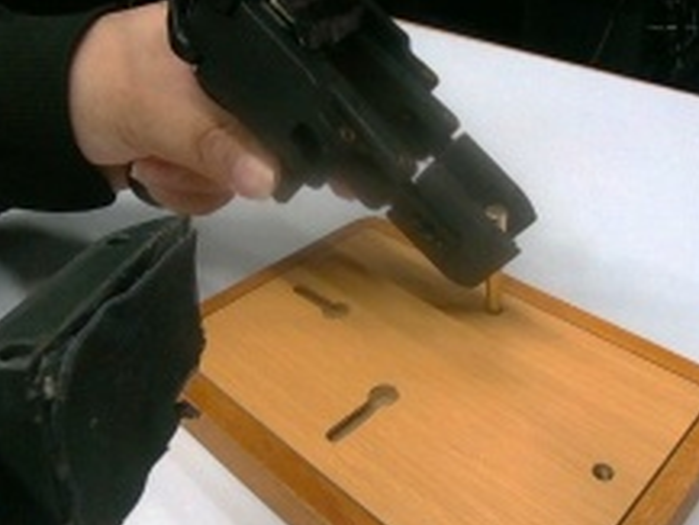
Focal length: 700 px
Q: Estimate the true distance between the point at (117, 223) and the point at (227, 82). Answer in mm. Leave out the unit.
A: 187
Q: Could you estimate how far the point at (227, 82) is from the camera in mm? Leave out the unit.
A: 211
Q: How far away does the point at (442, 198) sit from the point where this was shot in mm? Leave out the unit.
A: 220
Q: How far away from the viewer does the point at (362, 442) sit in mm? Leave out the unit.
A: 209
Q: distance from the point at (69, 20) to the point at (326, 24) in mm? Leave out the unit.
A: 101
